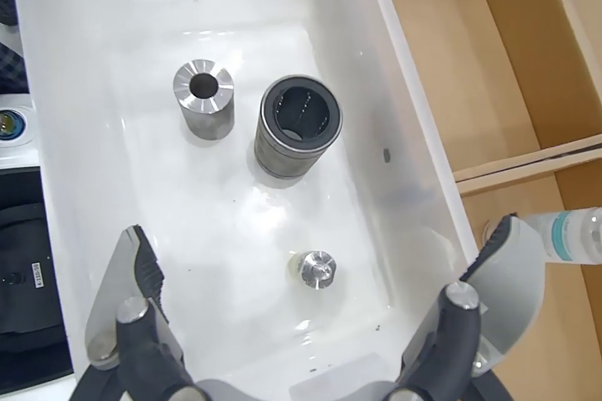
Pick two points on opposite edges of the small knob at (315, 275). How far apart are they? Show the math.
Physical span ≈ 2.6 cm
Edges: (315, 251), (315, 289)
Span in the image = 289 − 251 = 38 px
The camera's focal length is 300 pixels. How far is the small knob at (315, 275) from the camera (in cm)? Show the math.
Distance from the camera = focal length × physical span ÷ span in the image = 300 × 2.6 ÷ 38 = 20.5 cm
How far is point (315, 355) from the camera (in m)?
0.233
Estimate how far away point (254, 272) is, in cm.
23.4
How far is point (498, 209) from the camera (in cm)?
28.3
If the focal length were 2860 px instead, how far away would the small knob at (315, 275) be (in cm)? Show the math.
Distance from the camera = focal length × physical span ÷ span in the image = 2860 × 2.6 ÷ 38 = 195.7 cm
